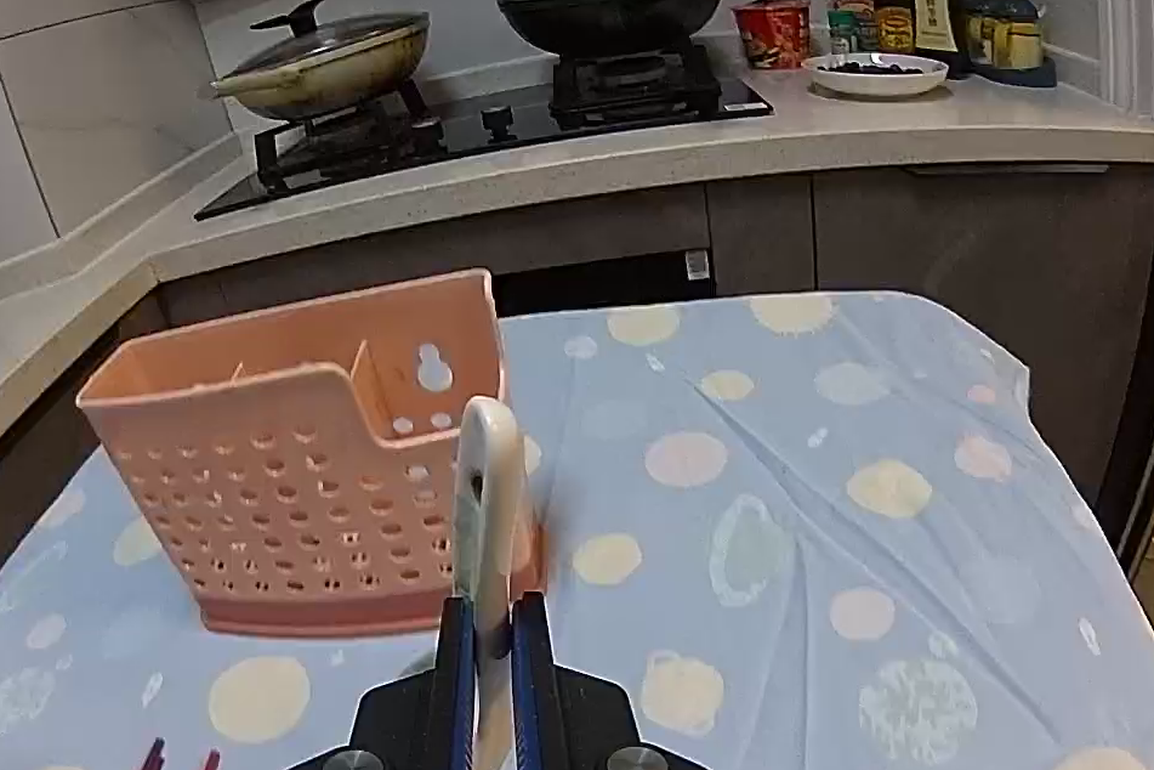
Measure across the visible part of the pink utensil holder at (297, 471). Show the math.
True size ≈ 16.1 cm
Opposite edges: (277, 306), (340, 635)
Size in the image = √((340 − 277)² + (635 − 306)²) = 335 px
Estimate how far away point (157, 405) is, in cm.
28.6
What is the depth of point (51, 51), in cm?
83.8
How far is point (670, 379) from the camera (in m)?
0.481
